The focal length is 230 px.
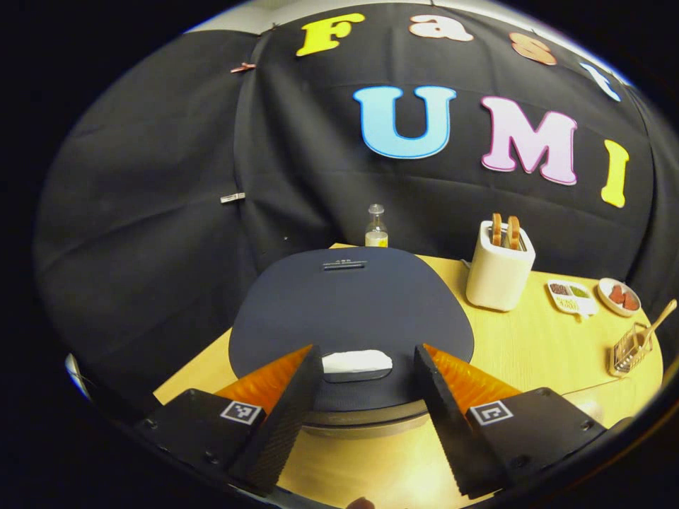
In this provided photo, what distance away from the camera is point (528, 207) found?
1.781 feet

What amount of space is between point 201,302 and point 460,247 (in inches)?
38.72

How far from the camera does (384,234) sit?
0.641 meters

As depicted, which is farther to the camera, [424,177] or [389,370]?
[424,177]

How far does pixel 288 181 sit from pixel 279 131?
24.4 centimetres

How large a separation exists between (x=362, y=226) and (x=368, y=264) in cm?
56.0

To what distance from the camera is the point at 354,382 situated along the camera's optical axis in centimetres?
13.8

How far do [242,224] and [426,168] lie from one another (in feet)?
2.473

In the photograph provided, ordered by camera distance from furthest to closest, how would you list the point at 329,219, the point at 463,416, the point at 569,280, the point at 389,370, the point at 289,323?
the point at 329,219 → the point at 569,280 → the point at 289,323 → the point at 389,370 → the point at 463,416

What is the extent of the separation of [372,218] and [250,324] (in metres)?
0.508

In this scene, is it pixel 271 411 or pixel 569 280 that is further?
pixel 569 280

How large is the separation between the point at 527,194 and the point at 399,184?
0.441 meters

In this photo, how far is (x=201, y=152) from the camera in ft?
2.181

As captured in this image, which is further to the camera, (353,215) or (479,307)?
(353,215)

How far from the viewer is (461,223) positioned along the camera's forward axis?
0.671 m

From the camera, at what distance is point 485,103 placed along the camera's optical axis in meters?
0.451

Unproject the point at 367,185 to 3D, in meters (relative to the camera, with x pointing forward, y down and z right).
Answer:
(0.744, -0.267, 0.089)

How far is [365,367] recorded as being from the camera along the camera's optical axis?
0.146m

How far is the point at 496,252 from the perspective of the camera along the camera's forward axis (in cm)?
37.5

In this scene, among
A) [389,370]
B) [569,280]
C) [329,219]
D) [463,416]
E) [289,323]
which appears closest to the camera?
[463,416]

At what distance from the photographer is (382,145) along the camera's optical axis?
66.8 centimetres

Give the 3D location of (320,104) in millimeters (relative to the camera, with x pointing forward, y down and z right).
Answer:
(675, -625, -100)

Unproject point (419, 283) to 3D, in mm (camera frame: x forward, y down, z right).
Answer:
(228, 35, 83)
